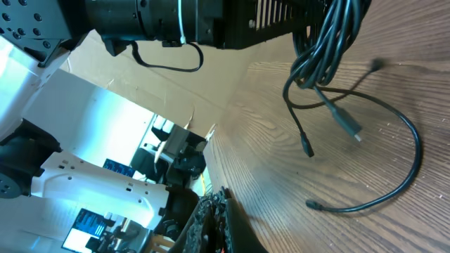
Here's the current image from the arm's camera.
The distance from the fingertips to the plug at pixel column 342, row 117 is 0.315 meters.
